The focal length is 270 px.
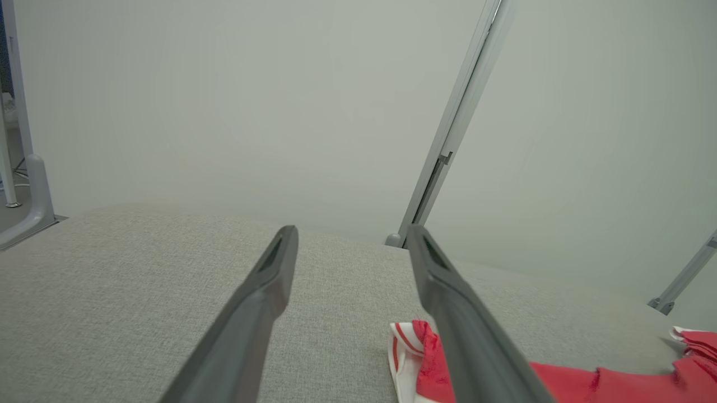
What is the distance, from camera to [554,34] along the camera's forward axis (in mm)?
598

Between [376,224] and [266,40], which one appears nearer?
[266,40]

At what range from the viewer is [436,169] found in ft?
2.372

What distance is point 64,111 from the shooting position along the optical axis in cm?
57.8

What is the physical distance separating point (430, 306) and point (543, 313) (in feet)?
1.327

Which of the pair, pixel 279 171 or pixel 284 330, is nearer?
pixel 284 330

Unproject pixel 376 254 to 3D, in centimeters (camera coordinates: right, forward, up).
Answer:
(2.7, 41.0, -6.1)

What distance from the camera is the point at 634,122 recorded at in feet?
2.239

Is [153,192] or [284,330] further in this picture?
[153,192]

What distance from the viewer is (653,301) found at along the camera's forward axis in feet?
3.071

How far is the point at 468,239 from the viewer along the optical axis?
79.6cm

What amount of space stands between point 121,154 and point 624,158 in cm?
130.9

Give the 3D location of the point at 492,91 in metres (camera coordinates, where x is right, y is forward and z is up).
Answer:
(0.320, 0.641, 0.296)

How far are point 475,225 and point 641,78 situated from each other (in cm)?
55.1

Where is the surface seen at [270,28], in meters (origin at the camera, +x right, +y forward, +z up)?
(-0.186, 0.557, 0.392)

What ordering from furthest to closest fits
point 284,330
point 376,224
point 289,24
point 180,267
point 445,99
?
1. point 376,224
2. point 445,99
3. point 289,24
4. point 180,267
5. point 284,330

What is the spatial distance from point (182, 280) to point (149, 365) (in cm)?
9.2

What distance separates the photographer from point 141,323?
21.1cm

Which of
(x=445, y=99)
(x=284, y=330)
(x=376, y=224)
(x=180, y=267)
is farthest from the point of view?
(x=376, y=224)

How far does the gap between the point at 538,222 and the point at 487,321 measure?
2.861ft

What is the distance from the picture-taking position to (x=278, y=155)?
0.666 metres

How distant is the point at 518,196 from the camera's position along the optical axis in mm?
749

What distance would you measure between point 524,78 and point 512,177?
245 mm
